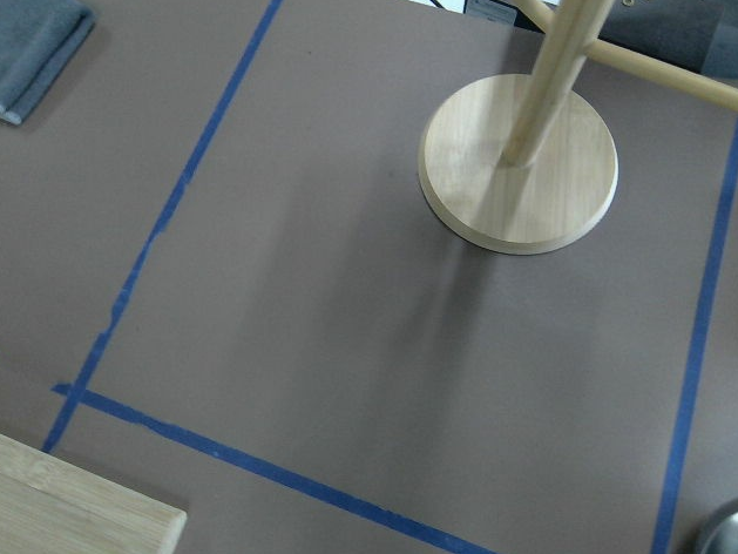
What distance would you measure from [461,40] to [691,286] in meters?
0.269

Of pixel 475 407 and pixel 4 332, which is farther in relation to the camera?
pixel 4 332

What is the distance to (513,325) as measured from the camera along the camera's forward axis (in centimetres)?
38.7

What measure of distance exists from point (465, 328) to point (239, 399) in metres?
0.167

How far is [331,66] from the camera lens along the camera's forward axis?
46.0 cm

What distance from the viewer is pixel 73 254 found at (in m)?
0.419

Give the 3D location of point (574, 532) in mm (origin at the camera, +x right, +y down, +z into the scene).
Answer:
(131, 163, 346)

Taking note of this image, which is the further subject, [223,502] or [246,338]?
[246,338]

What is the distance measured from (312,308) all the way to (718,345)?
28.6 cm

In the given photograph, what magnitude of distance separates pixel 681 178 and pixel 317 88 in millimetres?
297

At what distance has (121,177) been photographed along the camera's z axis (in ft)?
1.433

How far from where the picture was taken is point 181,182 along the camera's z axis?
43.3cm

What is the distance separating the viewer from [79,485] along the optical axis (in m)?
0.355

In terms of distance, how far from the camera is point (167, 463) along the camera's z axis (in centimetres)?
36.9

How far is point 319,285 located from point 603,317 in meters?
0.205

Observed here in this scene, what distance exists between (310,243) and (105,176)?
0.179m

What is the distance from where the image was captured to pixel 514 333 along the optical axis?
0.386 m

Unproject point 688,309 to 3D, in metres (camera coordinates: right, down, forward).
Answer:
(0.227, 0.023, 0.385)

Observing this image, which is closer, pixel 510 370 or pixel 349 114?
pixel 510 370

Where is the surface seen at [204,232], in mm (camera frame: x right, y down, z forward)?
(-127, -34, 419)

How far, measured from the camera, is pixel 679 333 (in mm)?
380
